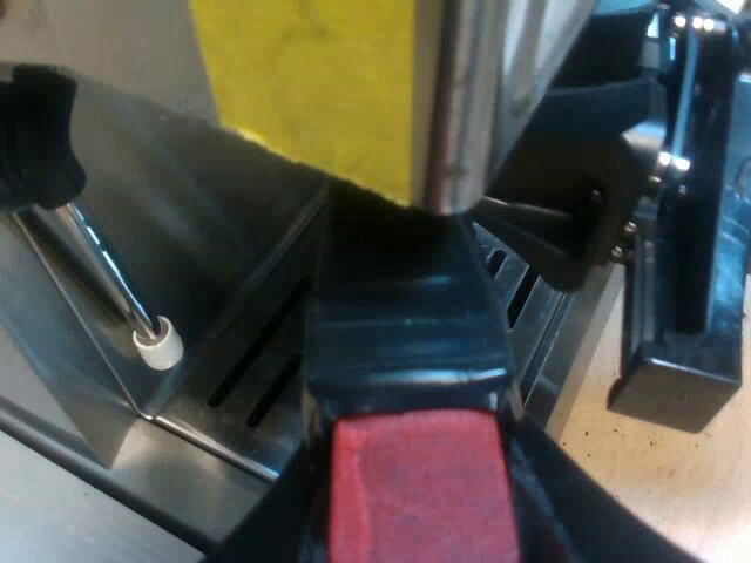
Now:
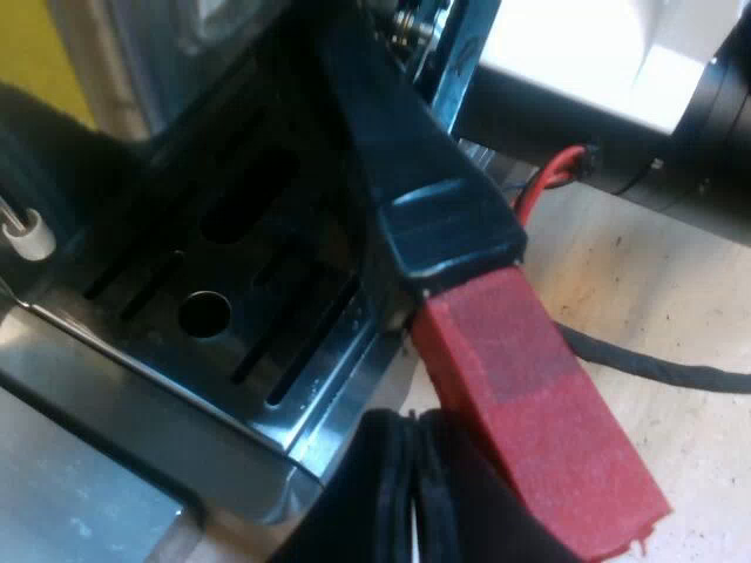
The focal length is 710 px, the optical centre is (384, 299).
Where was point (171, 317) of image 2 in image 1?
[299, 419]
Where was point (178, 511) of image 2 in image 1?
out of view
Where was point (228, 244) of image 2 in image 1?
hidden
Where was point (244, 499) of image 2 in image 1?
out of view
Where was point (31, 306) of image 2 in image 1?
[154, 418]
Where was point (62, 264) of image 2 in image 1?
[183, 372]
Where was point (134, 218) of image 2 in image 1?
[250, 319]
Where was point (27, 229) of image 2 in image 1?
[159, 337]
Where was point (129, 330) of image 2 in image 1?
[257, 436]
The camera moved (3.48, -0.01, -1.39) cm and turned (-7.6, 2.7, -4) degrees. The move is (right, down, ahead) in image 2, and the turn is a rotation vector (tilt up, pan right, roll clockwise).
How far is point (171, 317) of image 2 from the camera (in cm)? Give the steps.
In image 1: (299, 419)
Lens distortion: small
Without the rotation = (299, 419) rotated by (7.6, -2.7, 4) degrees = (261, 317)
Shift in x = 261 - 171 = 90 px
Pixels from centre = 261 - 384 = -123 px
Depth = (focal length · move right - pixels from centre · move ahead) / shift = (710 · 3.48 - (-123) · (-1.39)) / 90 = (2470.8 - 170.97) / 90 = 2299.83 / 90 = 25.6 cm
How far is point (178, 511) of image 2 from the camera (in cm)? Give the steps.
In image 1: out of view, so can't triangulate
Estimated depth ≈ 23.1 cm
